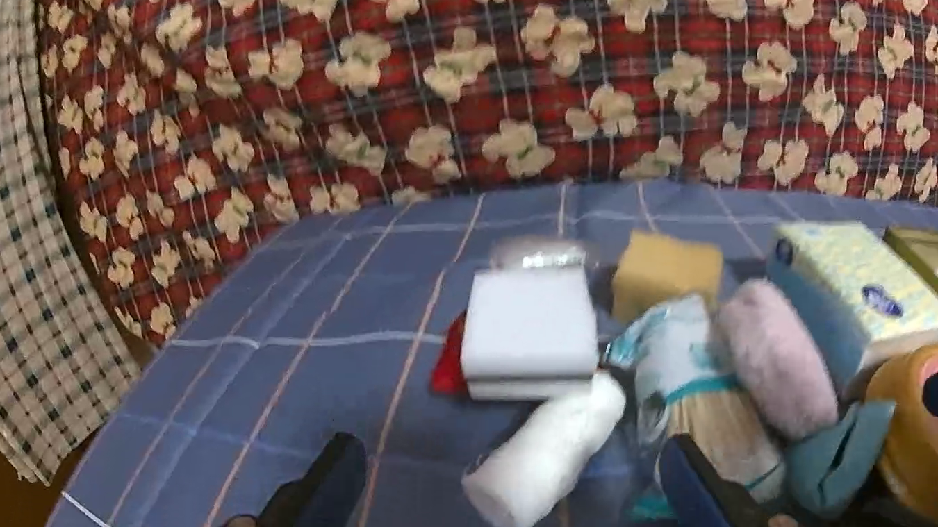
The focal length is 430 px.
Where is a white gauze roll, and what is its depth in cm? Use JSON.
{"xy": [531, 473], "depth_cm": 15.1}
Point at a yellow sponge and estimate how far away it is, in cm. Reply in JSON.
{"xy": [659, 269], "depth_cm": 23.9}
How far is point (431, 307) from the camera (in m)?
0.295
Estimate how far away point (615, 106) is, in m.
0.392
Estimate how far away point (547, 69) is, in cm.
37.0
